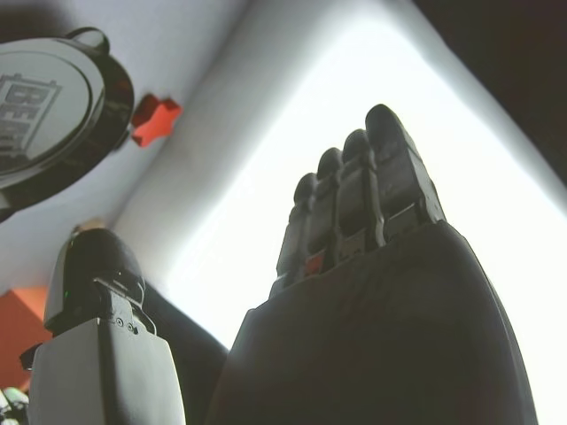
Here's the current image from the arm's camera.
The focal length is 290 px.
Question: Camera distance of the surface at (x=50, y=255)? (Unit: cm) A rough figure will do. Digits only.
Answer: 37

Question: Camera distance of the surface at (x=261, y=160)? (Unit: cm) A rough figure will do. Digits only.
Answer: 37

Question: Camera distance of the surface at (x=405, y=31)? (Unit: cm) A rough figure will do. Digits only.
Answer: 30

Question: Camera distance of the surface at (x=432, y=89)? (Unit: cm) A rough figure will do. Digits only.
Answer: 31

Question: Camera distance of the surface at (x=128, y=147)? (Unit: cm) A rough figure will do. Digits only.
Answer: 32

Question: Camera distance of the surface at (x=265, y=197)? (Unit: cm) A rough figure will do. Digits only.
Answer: 39

